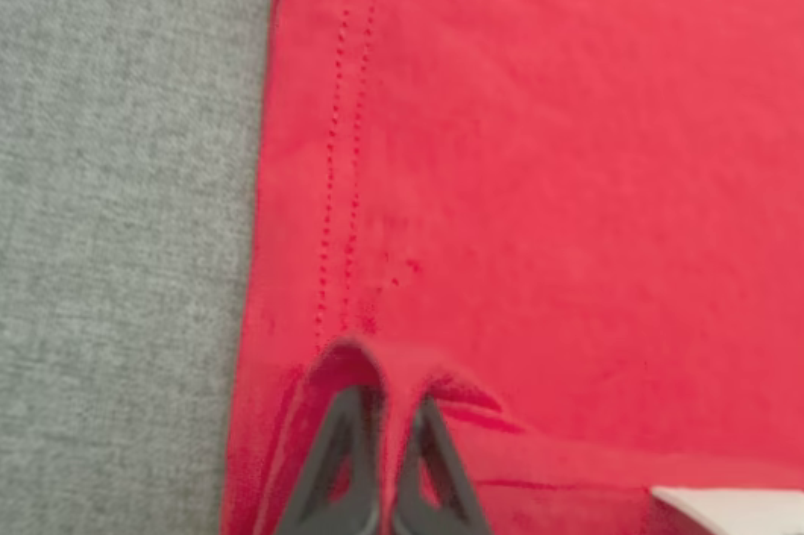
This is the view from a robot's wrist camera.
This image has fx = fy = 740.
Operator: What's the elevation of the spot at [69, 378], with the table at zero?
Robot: about 0 millimeters
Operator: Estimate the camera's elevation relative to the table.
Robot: about 114 millimeters
